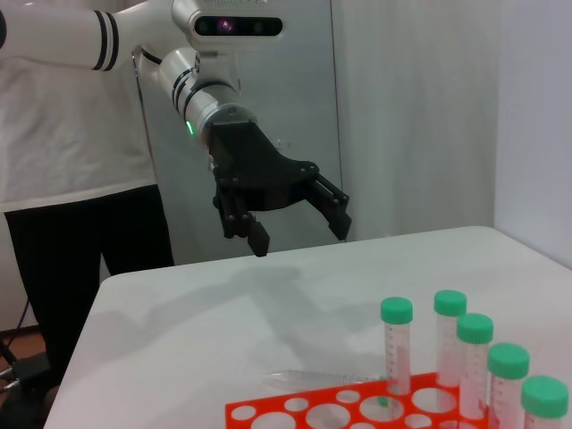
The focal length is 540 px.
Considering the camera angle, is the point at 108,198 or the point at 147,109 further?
the point at 147,109

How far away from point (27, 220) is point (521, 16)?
3.073ft

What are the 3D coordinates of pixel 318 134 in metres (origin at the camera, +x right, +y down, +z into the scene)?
(0.104, -0.320, 2.115)

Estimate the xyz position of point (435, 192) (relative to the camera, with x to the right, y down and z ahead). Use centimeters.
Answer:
(36.9, -6.1, 139.4)

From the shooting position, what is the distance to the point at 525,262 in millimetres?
776

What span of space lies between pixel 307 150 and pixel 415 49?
81.1cm

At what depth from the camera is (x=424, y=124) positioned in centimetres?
139.6

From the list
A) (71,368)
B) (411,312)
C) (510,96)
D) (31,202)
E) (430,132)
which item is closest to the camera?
(411,312)

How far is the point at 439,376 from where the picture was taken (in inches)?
16.26

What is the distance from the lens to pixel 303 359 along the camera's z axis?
1.826 ft

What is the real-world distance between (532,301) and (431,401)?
1.032 ft

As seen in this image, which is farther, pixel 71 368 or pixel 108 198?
pixel 108 198

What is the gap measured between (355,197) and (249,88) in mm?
574

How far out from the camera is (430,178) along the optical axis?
4.625ft

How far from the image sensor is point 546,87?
0.731 m

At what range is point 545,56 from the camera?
28.47 inches

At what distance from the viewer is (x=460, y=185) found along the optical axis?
49.76 inches

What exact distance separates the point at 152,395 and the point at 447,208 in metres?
0.993

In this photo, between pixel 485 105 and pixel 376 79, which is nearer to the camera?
pixel 485 105

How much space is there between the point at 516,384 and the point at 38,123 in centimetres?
95.3

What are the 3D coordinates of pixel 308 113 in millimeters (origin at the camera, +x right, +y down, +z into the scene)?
(65, -399, 2090)

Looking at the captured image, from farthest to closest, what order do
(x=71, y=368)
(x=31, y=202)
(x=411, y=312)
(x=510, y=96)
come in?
(x=31, y=202) → (x=510, y=96) → (x=71, y=368) → (x=411, y=312)

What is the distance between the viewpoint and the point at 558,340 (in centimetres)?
57.1
